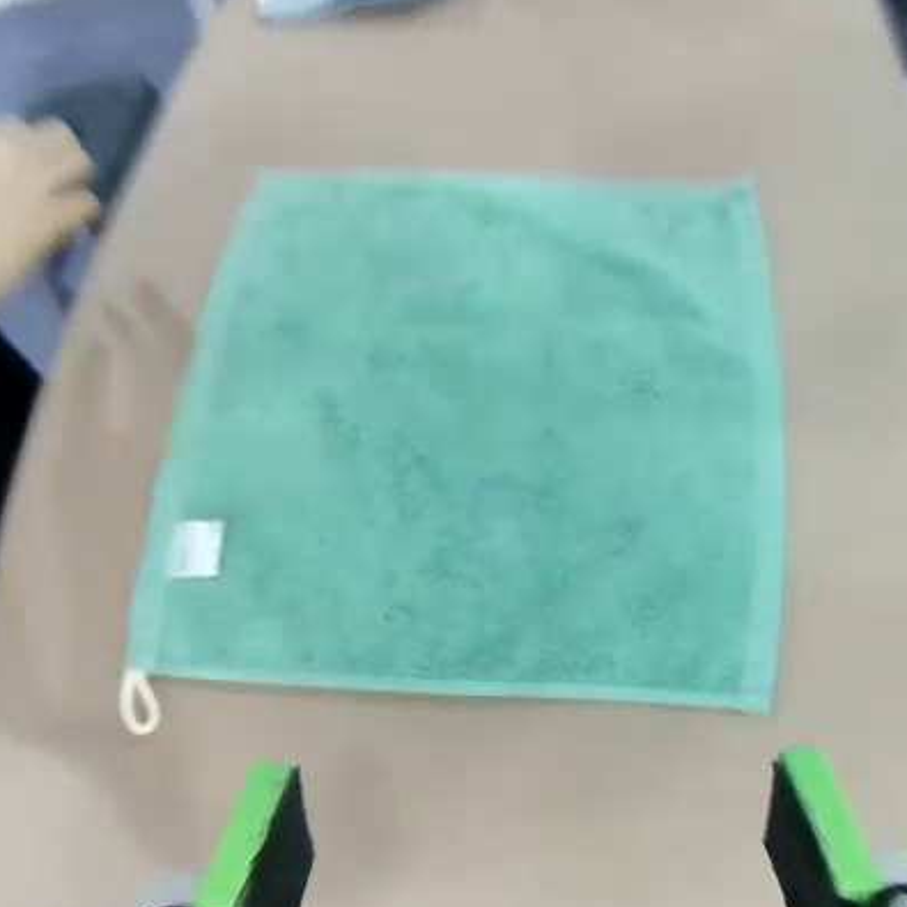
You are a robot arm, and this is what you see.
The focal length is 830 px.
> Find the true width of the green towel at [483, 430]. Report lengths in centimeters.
It measures about 35 cm.
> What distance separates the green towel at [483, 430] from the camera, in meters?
The depth is 0.45 m.
